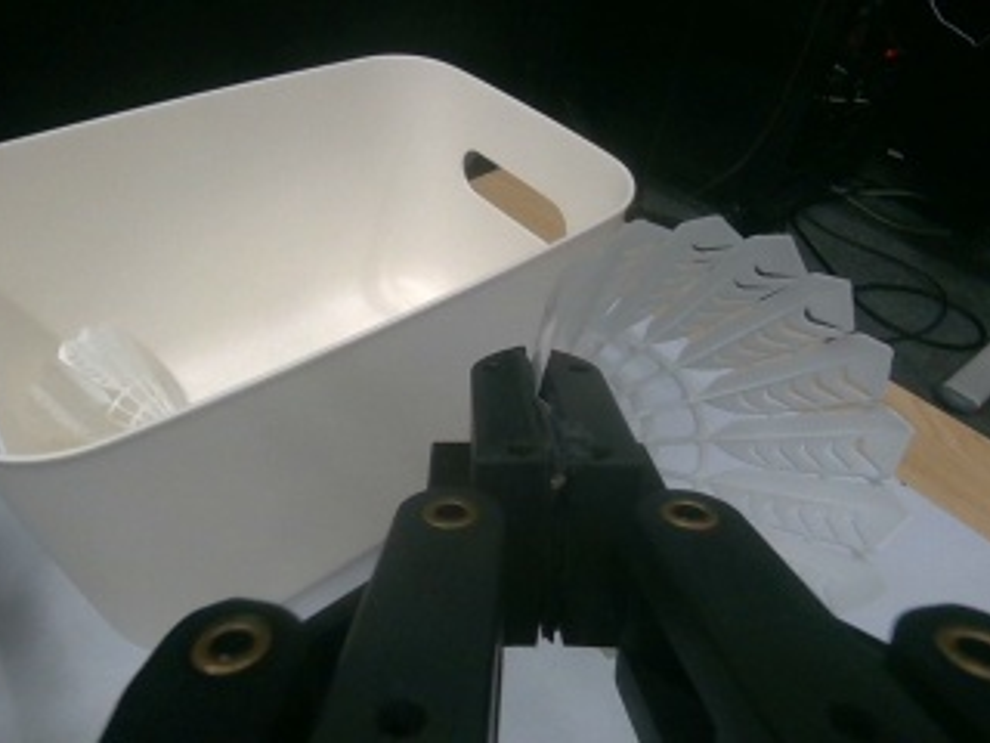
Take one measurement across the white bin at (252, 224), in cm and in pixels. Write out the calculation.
Actual size ≈ 23.0 cm
Opposite edges: (218, 91), (348, 566)
Size in the image = √((348 − 218)² + (566 − 91)²) = 492 px
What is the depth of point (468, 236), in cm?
39.0
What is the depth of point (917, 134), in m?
1.61
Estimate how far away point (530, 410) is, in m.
0.09
